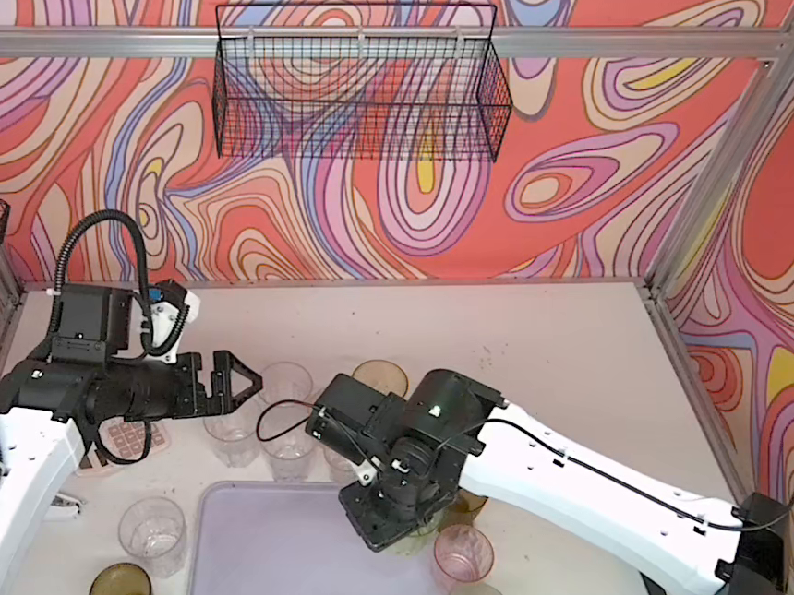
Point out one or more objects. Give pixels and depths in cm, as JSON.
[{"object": "pink transparent cup", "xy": [464, 553], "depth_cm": 89.1}, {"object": "clear cup near tray", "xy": [153, 529], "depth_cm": 91.6}, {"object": "small white clip", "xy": [66, 508], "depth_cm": 93.5}]
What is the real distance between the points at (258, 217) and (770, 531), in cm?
88.9
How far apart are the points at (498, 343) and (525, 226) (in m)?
0.217
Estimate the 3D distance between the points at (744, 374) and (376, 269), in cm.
61.6
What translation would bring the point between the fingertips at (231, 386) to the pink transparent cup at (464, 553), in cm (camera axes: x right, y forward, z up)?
29.6, 10.6, -22.4
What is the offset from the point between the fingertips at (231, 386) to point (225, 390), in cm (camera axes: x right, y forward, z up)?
0.5, -9.5, 0.1
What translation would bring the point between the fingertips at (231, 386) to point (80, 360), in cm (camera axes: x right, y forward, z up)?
-11.4, -18.0, 3.4
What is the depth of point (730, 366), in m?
1.073
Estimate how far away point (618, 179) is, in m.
1.109
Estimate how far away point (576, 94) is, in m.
1.007
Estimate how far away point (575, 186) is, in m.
1.127
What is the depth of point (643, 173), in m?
1.104
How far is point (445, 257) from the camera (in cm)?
123.5
